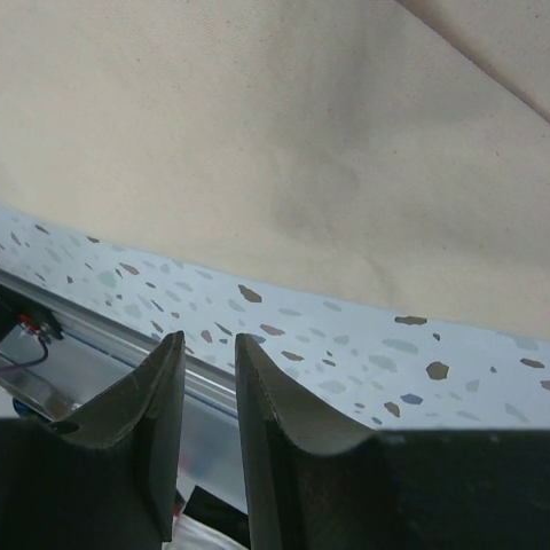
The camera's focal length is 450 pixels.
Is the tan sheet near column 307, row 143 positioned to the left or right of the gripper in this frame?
Right
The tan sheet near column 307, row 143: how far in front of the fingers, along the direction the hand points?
9.0 cm
